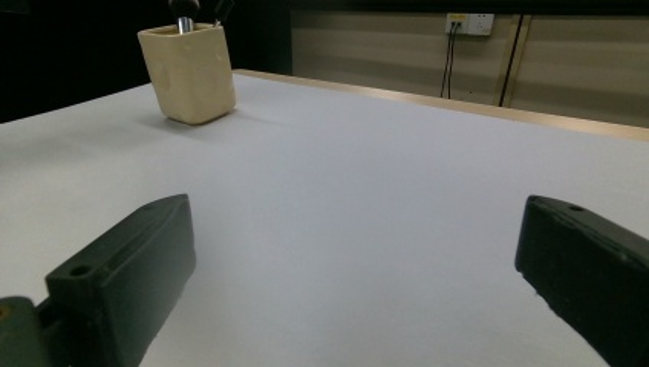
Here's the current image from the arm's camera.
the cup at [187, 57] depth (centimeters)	37.7
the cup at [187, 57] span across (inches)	3.8
